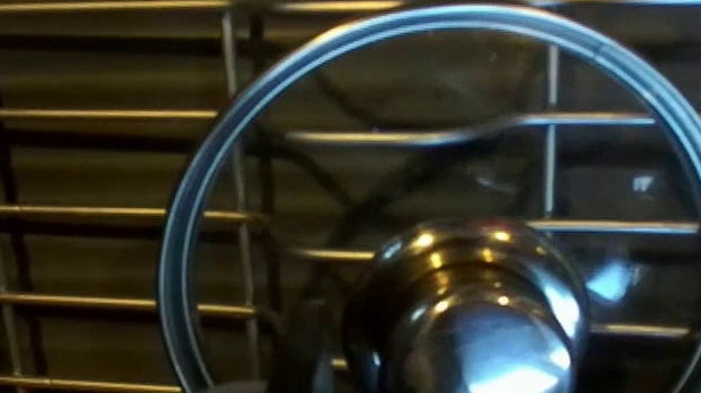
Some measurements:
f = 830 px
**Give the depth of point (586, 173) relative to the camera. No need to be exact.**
About 10 inches

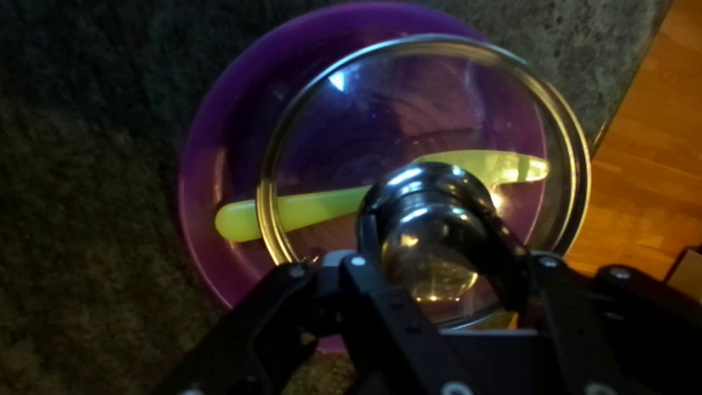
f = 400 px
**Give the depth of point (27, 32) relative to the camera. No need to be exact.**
About 6 inches

